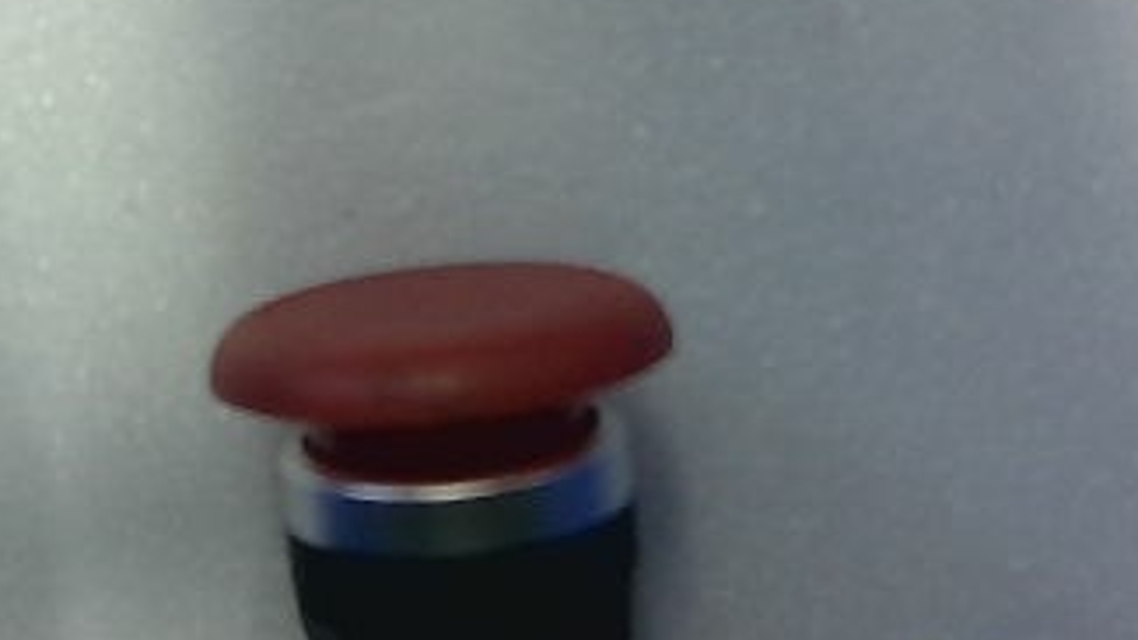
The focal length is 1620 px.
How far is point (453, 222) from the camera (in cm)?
15.6
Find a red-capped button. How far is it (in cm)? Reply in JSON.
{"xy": [502, 340], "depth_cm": 12.6}
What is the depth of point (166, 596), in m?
0.157
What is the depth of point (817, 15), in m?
0.155
